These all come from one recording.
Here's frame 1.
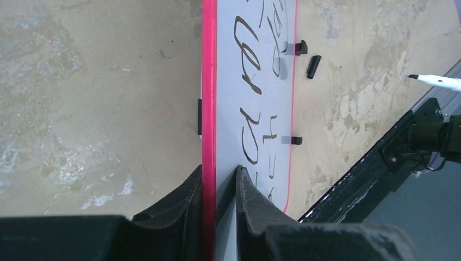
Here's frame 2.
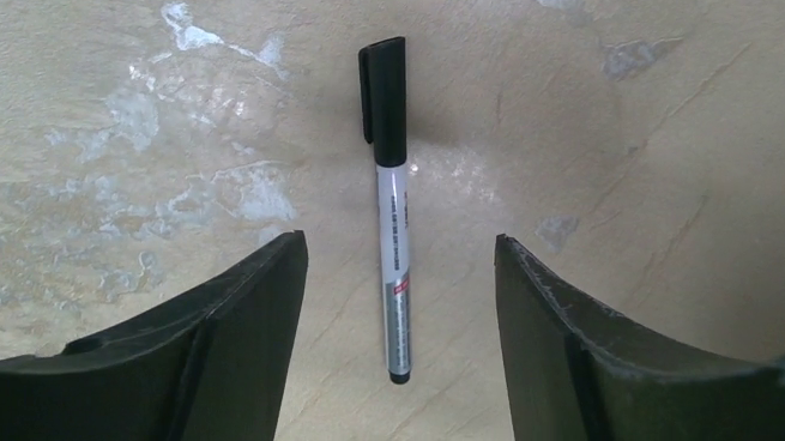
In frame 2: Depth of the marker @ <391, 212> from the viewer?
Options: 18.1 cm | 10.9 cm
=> 18.1 cm
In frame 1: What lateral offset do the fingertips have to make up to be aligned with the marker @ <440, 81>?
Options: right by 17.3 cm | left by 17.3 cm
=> right by 17.3 cm
